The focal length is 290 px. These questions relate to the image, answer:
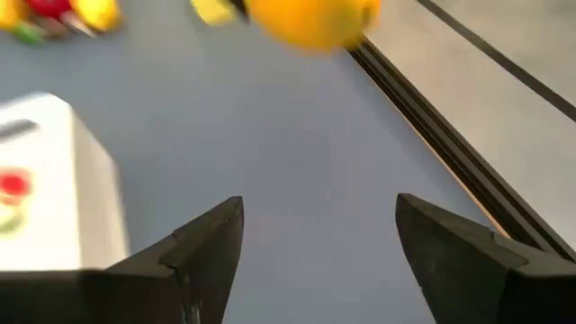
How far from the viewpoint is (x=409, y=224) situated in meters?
0.095

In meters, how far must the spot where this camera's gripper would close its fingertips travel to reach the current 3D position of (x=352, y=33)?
0.118

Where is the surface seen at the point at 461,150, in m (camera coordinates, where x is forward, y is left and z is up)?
(0.273, -0.163, 0.010)

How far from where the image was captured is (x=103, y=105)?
35.5cm

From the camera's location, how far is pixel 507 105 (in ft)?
4.397

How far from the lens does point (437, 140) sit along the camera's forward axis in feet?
0.941

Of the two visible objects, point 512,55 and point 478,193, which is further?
point 512,55

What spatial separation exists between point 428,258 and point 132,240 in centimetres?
26.1

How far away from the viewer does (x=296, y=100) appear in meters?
0.339

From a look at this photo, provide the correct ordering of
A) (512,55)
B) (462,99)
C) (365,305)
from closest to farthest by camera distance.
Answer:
1. (365,305)
2. (462,99)
3. (512,55)

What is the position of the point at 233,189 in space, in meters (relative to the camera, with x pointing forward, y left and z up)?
(0.285, 0.053, -0.028)

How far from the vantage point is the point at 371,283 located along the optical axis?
0.234 m

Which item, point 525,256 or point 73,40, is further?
point 73,40

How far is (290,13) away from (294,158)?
6.13 inches

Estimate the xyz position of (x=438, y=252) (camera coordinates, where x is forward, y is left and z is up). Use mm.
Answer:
(79, -41, -25)

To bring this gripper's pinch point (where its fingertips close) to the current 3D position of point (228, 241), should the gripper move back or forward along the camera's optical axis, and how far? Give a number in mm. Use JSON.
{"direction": "back", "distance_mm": 22}

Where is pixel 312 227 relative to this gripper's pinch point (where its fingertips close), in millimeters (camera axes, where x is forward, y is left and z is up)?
(152, -12, -41)

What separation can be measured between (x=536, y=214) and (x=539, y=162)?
1256 mm

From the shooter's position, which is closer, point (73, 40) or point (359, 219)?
point (359, 219)

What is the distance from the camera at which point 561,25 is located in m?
1.588

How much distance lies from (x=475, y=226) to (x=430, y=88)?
5.042 ft

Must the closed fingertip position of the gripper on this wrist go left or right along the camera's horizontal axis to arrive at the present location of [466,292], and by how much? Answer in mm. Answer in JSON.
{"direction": "right", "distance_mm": 32}

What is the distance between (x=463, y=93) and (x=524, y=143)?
1.117ft

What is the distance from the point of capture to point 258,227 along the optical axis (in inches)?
10.41

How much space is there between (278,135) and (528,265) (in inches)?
10.56

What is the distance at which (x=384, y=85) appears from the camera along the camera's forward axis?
0.333 meters

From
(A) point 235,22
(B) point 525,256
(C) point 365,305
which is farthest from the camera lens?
(A) point 235,22
